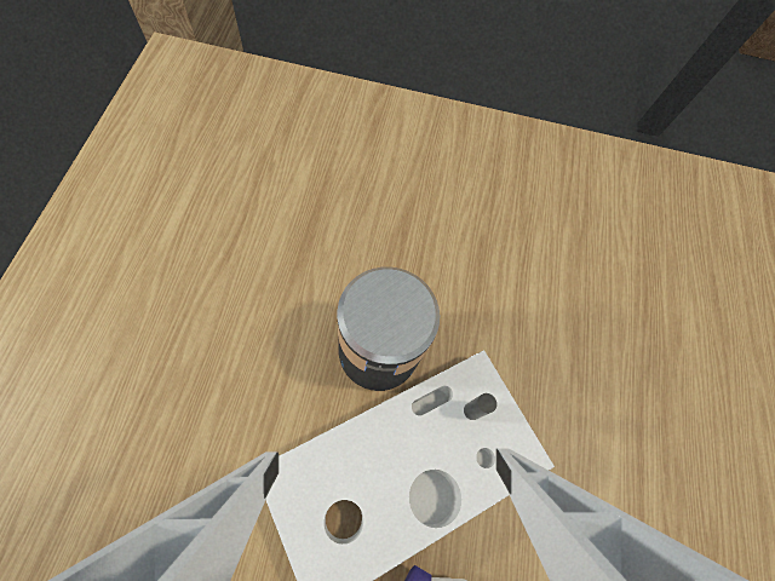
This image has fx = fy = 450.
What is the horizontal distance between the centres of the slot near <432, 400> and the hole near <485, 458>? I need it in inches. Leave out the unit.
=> 2.4
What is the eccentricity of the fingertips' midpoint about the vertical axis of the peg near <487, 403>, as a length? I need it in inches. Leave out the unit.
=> 4.0
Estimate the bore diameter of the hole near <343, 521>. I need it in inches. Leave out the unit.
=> 1.2
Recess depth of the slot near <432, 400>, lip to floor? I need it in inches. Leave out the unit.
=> 0.9
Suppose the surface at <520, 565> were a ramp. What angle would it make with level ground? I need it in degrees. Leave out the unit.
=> 0
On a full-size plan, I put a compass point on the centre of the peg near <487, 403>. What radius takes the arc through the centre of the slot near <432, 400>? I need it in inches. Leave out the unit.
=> 1.4
